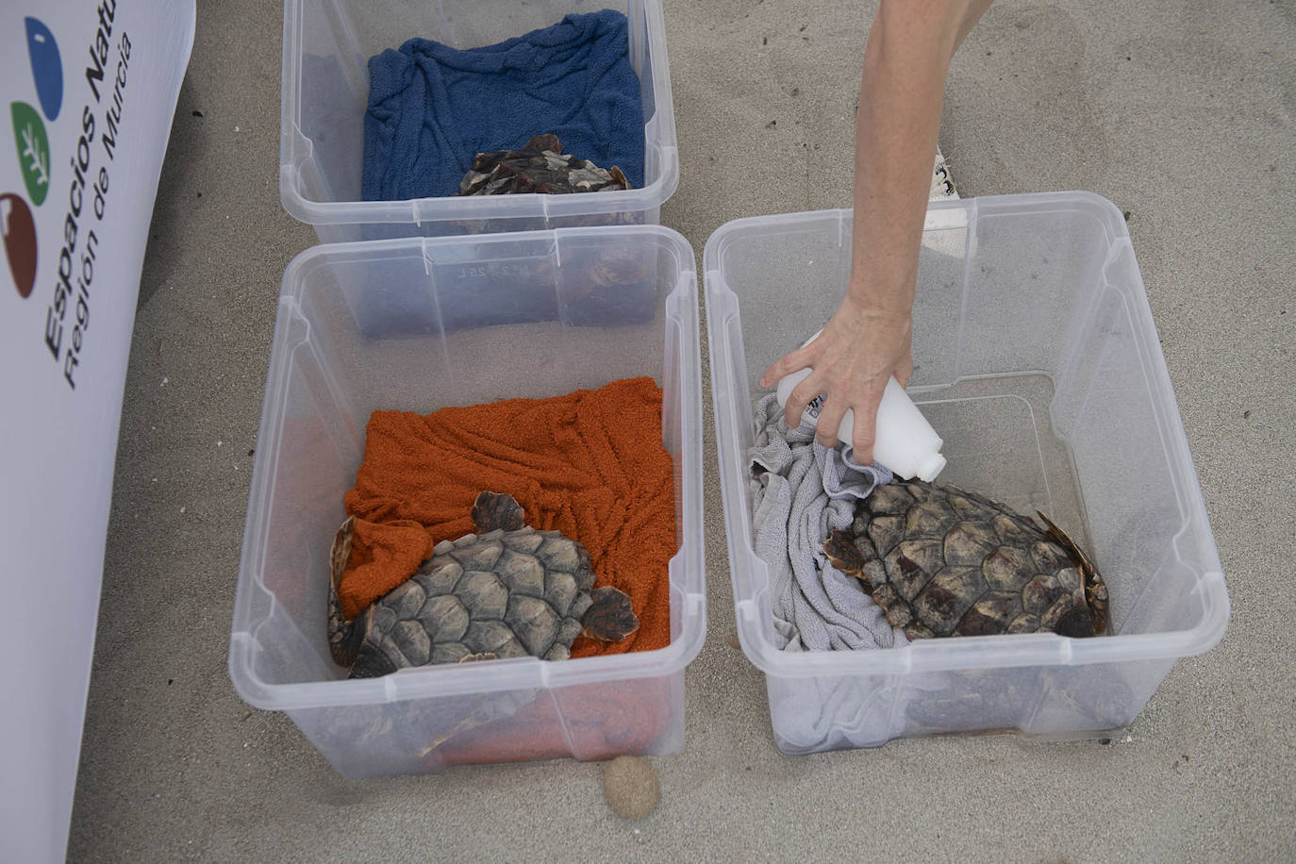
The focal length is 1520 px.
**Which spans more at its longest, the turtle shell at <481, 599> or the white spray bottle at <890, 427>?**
The turtle shell

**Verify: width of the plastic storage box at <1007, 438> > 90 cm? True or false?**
False

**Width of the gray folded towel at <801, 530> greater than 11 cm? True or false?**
True

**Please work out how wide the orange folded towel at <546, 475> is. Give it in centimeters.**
Roughly 34 cm

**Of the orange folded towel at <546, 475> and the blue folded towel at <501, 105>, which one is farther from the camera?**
The blue folded towel

